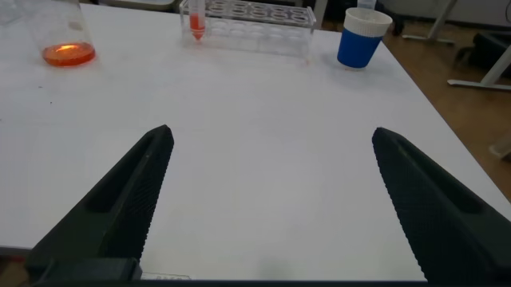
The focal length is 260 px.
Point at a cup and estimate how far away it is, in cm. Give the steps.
Pixel: (368, 23)
Edges: (342, 35), (379, 42)
Size in pixels = sqrt((379 - 342)^2 + (42 - 35)^2) = 38 px
True size ≈ 6.5 cm
Distance = focal length * true size / size in pixels = 260 * 6.5 / 38 = 44.5 cm
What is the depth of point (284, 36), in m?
0.50
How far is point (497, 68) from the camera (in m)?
1.88
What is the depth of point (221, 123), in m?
0.34
